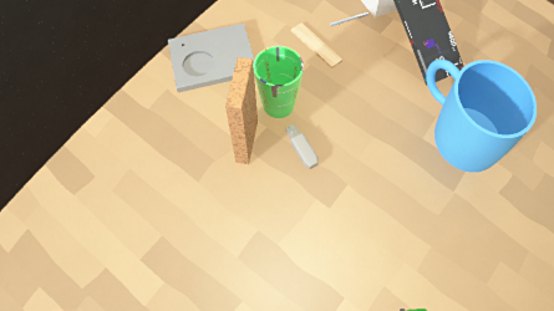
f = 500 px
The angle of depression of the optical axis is 64 deg.
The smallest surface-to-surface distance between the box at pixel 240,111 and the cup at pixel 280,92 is 0.7 centimeters.
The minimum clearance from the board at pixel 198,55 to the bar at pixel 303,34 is 5.4 centimeters.
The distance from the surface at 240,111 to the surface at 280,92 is 7.7 centimeters.
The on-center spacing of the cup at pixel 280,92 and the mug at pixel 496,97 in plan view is 21.9 centimeters.
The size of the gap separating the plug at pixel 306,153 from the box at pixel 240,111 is 3.2 centimeters.
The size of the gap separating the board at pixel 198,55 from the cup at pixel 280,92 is 2.9 centimeters.
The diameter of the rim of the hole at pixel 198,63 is 3.7 centimeters.
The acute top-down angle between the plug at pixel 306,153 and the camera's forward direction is 27 deg.
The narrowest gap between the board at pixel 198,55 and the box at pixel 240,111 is 5.5 centimeters.
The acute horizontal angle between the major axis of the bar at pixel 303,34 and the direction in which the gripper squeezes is 53 deg.
